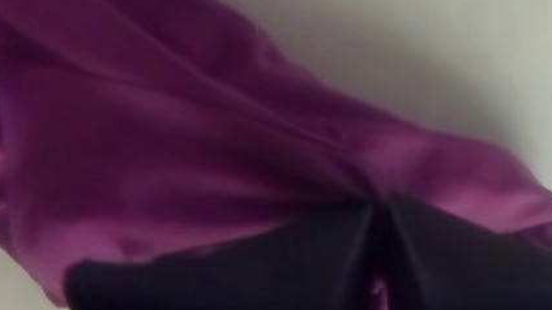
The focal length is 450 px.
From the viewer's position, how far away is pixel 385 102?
7.41 inches

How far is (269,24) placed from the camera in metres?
0.192

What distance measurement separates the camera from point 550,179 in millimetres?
181

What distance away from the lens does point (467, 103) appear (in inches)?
7.26

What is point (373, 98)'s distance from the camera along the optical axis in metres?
0.189

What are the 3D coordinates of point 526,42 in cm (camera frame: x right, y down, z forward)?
(11.5, -5.1, 18.0)

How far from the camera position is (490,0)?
18.1 cm

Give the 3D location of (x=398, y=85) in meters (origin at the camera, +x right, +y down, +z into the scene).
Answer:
(0.053, -0.030, 0.187)

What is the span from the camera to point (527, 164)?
18.2 centimetres

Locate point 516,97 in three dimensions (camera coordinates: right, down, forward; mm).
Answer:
(108, -25, 182)

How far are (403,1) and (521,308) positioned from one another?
0.174 meters

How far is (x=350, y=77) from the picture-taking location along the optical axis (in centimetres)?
18.9

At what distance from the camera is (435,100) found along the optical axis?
186 millimetres
